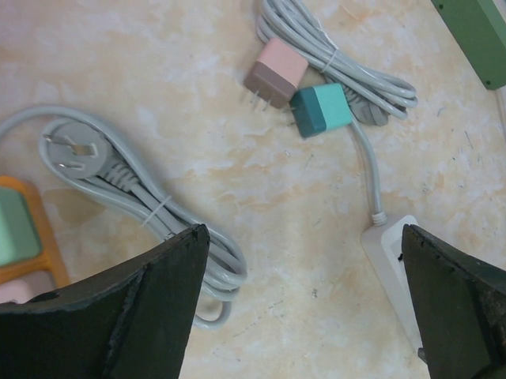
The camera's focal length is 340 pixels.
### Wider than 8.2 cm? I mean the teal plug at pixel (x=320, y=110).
No.

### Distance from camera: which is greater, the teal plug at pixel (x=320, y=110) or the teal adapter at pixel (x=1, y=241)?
The teal plug is further.

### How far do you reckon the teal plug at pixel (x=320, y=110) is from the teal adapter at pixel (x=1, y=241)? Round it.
The distance is about 23 cm.

